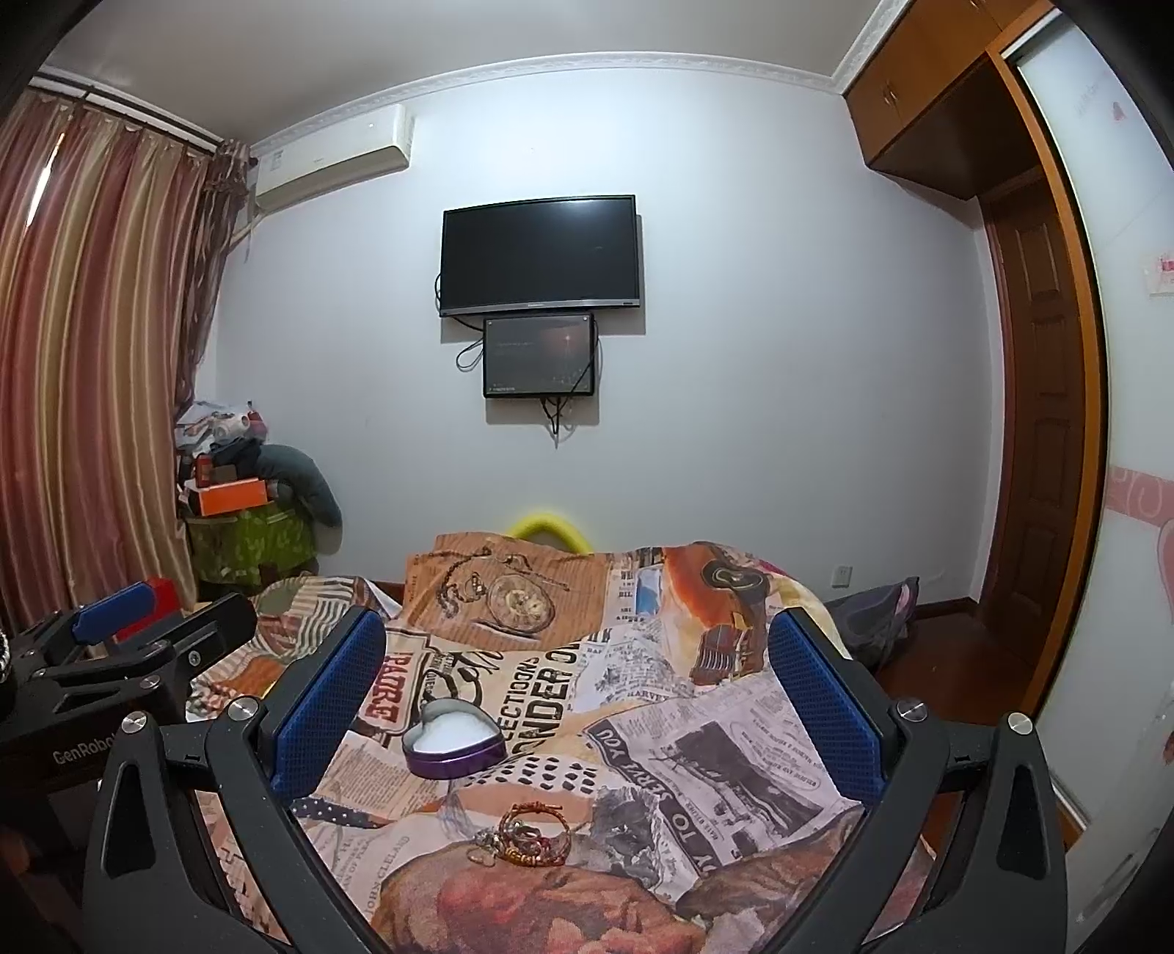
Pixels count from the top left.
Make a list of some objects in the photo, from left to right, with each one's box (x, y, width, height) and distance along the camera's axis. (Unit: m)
1. orange box: [186, 478, 82, 39]; 1.339 m
2. white air conditioner: [255, 104, 158, 108]; 1.358 m
3. purple heart-shaped box: [402, 699, 105, 81]; 0.365 m
4. black wall-mounted television: [440, 196, 201, 120]; 1.459 m
5. beaded bracelet: [467, 801, 104, 66]; 0.248 m
6. small black monitor: [482, 313, 115, 85]; 1.530 m
7. yellow curved tube: [506, 512, 88, 42]; 1.677 m
8. dark gray bag: [826, 577, 93, 94]; 1.322 m

